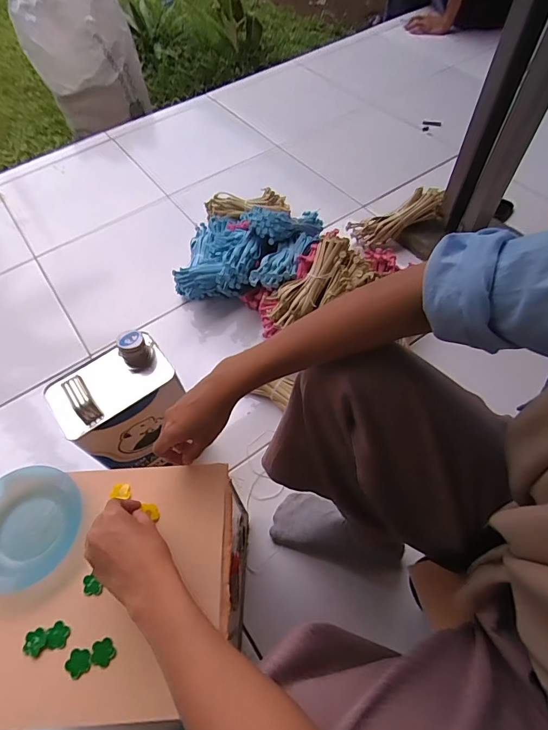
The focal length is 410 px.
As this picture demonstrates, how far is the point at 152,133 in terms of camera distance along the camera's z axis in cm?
141.8

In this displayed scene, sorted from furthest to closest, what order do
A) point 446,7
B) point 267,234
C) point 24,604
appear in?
point 446,7 > point 267,234 > point 24,604

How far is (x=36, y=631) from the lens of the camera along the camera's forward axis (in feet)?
1.35

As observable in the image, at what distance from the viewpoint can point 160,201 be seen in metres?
1.15

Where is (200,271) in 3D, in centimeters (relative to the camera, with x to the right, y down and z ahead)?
(-15.1, -19.2, 84.2)

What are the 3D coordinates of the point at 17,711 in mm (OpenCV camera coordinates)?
(-234, 317, 374)

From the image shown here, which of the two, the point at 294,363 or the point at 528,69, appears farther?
the point at 528,69

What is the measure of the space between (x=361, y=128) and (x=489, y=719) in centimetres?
149.8

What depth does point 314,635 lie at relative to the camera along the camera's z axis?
1.193 ft

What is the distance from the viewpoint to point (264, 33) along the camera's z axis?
2.03 meters

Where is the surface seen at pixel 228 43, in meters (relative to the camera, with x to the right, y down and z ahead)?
(-0.204, -1.448, 1.838)

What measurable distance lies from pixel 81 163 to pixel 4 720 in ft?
4.47

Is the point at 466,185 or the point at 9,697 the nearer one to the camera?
the point at 9,697

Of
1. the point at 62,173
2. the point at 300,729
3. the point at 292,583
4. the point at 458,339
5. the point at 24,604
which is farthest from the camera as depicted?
the point at 62,173

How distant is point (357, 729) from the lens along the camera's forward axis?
288 mm

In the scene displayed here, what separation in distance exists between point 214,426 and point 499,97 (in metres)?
0.76

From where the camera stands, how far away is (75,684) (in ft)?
1.27

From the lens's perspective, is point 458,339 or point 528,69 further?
point 528,69

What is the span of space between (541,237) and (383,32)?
5.498 feet

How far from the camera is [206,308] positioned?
933 mm

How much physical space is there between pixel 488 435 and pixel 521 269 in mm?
194

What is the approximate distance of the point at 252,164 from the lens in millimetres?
1241

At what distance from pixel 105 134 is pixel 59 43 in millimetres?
310
